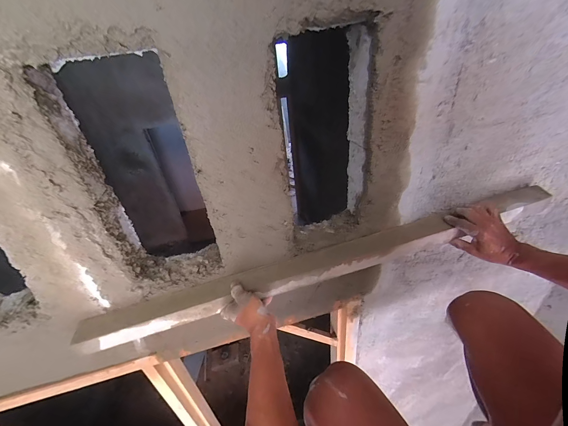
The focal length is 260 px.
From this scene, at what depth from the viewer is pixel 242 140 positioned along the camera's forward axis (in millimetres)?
410

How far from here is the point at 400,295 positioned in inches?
29.79

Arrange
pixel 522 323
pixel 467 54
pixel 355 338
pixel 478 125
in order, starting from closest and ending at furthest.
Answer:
pixel 522 323 → pixel 467 54 → pixel 478 125 → pixel 355 338

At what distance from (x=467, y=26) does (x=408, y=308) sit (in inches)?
28.71

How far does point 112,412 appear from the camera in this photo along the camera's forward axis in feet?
5.268

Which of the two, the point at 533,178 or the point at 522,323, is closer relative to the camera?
the point at 522,323

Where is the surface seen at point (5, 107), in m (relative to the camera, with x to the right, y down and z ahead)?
(-0.349, -0.132, 0.321)

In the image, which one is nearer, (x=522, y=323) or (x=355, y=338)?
(x=522, y=323)

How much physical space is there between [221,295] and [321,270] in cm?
20.7

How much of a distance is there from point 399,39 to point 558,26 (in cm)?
34.9

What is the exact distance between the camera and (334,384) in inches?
14.66

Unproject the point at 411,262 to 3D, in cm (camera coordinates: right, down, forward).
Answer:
(35.1, 13.6, 70.7)

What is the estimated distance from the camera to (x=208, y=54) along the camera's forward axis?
13.41 inches

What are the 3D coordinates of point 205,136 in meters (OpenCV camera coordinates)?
(-0.121, -0.117, 0.392)

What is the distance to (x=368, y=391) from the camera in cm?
38.1

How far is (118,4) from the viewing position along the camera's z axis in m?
0.298

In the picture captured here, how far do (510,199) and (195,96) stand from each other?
29.04 inches

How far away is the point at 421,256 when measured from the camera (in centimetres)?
70.8

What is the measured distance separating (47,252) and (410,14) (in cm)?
68.1

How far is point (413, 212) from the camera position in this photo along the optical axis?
604 millimetres

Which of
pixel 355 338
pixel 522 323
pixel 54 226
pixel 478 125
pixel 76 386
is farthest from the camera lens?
pixel 355 338

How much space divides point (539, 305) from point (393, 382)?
67.8cm

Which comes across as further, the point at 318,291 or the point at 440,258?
the point at 440,258
